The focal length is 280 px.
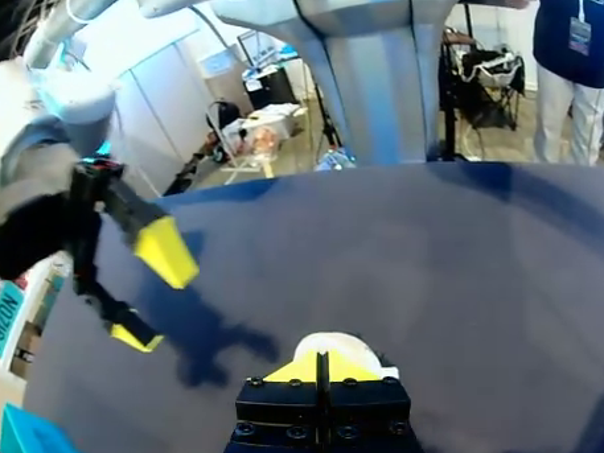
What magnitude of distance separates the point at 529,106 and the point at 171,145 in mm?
3368

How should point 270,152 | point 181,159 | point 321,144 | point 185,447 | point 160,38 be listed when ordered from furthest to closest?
1. point 181,159
2. point 270,152
3. point 321,144
4. point 160,38
5. point 185,447

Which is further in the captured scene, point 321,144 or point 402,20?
point 321,144

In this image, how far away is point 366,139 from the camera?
2.521 feet

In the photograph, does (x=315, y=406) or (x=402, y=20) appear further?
(x=402, y=20)

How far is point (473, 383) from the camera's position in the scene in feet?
0.675

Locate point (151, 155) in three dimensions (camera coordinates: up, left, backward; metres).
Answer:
(0.643, 1.337, -2.166)

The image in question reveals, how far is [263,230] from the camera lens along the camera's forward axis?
0.459 m

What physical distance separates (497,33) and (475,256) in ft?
9.168

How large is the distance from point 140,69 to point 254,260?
242.9 cm

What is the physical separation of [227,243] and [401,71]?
57.3 cm

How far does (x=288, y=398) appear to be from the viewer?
0.072 m

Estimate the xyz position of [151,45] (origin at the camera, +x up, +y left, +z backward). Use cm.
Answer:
(118.1, 99.5, -133.5)

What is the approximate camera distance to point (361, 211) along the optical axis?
41.7 centimetres

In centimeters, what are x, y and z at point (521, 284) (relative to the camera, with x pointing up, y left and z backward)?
(-6.5, -25.9, -25.1)

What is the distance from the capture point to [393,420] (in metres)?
0.064

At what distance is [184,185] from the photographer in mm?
2436

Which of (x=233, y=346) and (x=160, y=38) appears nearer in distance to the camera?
(x=233, y=346)

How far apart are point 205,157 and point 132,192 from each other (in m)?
2.764

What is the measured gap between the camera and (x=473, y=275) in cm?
28.6

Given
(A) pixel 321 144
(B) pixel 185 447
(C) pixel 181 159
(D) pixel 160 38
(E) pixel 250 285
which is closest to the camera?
(B) pixel 185 447

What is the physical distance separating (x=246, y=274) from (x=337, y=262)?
5.43 inches

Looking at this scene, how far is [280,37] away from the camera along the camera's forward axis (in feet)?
1.841
